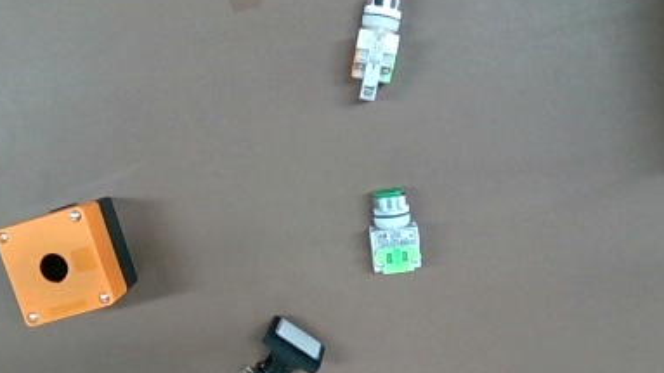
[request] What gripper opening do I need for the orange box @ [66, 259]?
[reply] The physical width of the orange box @ [66, 259] comes out to 3.5 in.
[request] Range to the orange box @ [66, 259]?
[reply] From the lens, the orange box @ [66, 259] is about 19.3 in away.
